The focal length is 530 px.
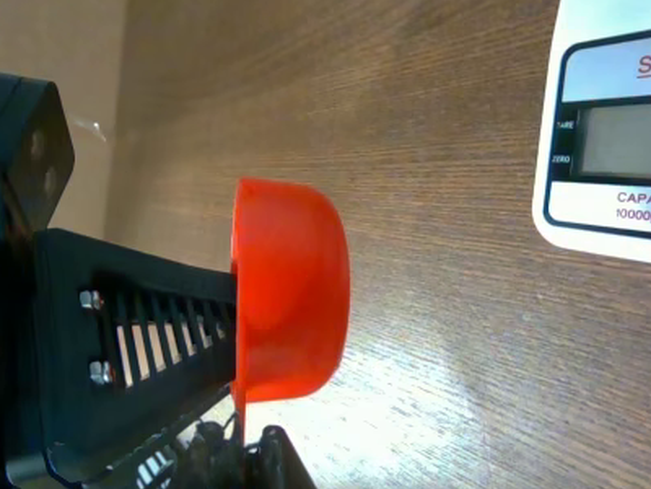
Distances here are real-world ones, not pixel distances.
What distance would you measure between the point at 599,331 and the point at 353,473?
15.1cm

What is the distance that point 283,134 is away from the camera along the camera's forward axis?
0.366 m

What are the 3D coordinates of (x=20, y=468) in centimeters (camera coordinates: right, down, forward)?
(-6.7, 4.9, 10.6)

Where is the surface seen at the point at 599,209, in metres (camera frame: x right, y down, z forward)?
(0.082, -0.010, 0.172)

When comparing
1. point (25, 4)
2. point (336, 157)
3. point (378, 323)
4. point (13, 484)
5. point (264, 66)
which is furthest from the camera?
point (25, 4)

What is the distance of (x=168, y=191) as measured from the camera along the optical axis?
1.849 ft

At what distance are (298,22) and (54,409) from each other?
31.4 centimetres

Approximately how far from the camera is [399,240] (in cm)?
26.5

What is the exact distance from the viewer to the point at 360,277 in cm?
28.8

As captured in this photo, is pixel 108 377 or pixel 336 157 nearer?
pixel 108 377

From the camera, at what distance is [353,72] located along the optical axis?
0.306 m

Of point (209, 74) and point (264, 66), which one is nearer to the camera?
point (264, 66)

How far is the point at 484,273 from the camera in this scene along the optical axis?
224mm

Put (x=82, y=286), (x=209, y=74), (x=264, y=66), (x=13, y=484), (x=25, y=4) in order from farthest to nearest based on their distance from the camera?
(x=25, y=4)
(x=209, y=74)
(x=264, y=66)
(x=82, y=286)
(x=13, y=484)

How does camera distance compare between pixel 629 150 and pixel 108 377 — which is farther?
pixel 629 150

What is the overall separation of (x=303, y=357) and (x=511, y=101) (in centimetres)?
14.7

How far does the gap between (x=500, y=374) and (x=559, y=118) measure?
0.317 feet

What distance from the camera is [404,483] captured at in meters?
0.250

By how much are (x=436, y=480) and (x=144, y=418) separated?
6.08 inches

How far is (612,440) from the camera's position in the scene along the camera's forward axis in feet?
0.588

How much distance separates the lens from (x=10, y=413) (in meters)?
0.112

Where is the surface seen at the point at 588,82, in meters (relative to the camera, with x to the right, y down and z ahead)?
(0.079, -0.049, 0.173)

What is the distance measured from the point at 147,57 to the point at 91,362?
2.088 ft
